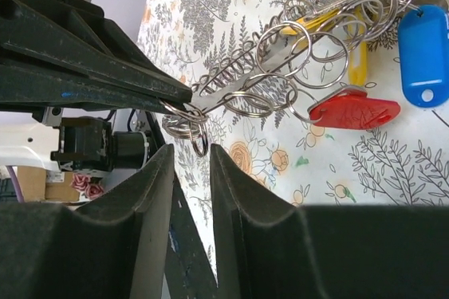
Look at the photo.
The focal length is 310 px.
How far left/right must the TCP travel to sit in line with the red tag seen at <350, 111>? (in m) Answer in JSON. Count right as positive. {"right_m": 0.074}
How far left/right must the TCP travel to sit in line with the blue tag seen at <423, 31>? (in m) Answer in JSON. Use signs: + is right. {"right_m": 0.110}
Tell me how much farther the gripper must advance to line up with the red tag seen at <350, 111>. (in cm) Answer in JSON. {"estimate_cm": 1.2}
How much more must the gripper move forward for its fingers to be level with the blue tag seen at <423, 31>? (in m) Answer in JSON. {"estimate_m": 0.042}
